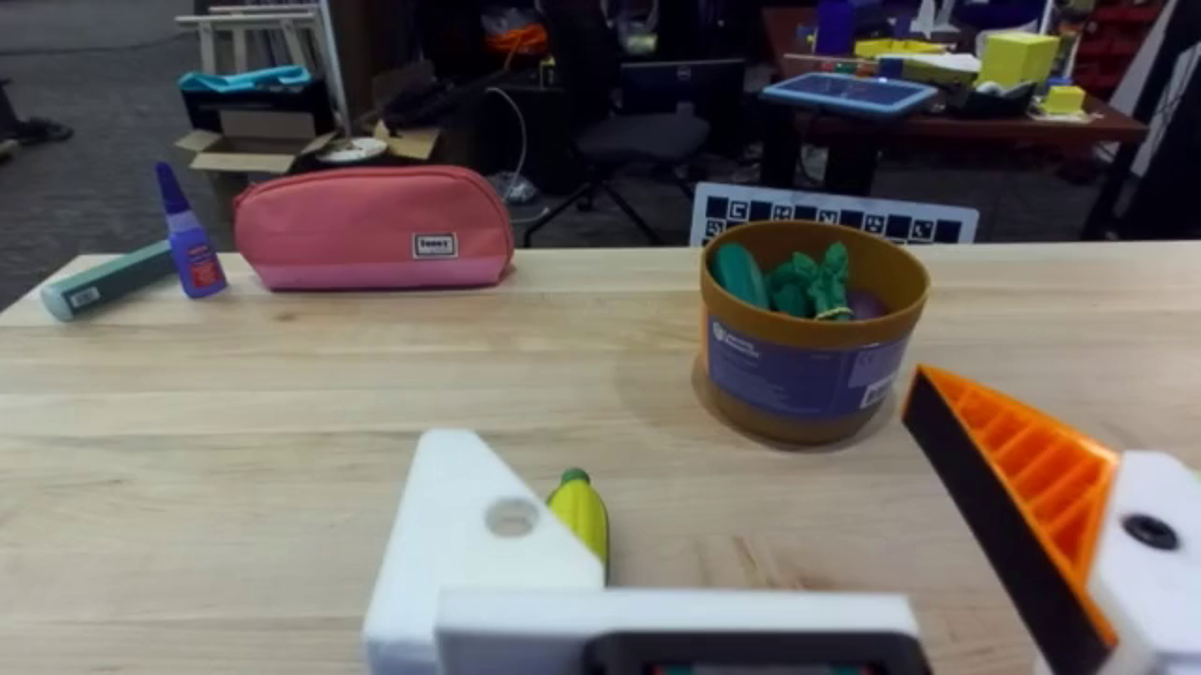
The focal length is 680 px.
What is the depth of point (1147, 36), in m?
3.236
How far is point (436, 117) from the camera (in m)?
3.176
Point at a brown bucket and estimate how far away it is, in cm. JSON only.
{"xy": [809, 338], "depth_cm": 37.5}
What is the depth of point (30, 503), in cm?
39.5
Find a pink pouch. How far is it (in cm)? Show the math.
Location: (372, 229)
Endpoints: (235, 233), (509, 224)
Span in pixels = sqrt((509 - 235)^2 + (233 - 224)^2) = 274 px
True span: about 24.2 cm
Depth = focal length * true span / span in pixels = 680 * 24.2 / 274 = 60.1 cm
